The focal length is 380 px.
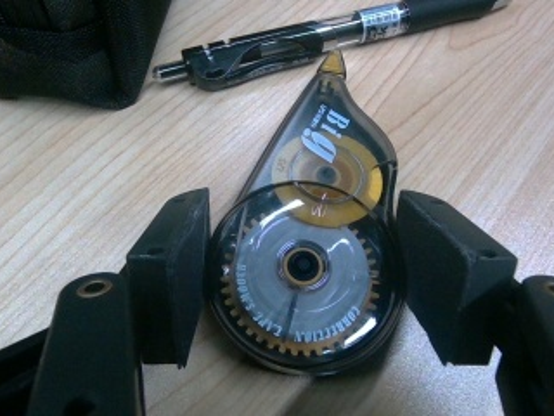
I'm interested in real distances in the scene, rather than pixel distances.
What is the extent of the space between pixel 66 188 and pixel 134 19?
0.181ft

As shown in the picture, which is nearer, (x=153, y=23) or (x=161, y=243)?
(x=161, y=243)

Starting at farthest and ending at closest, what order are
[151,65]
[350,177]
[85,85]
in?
[151,65] → [85,85] → [350,177]

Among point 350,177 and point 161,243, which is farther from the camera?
point 350,177

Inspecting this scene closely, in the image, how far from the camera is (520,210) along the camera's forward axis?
4.60 inches

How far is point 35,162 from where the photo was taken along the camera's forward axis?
12.0 cm

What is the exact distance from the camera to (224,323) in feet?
0.26

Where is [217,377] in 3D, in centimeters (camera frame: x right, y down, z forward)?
(-1.5, 4.3, 9.5)

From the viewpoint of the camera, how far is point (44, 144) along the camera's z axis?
123 millimetres

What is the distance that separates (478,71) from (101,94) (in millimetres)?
136

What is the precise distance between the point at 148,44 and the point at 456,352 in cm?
12.3

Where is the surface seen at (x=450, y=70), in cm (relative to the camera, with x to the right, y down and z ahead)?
(6.6, -5.2, 14.3)

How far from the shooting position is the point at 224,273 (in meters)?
0.08

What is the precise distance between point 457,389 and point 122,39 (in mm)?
132

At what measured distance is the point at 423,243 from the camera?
0.08m

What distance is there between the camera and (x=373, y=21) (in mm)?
138

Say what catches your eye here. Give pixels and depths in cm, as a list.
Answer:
- pouch (38, 44): 10.4 cm
- pen (326, 33): 13.5 cm

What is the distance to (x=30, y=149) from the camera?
0.12 m
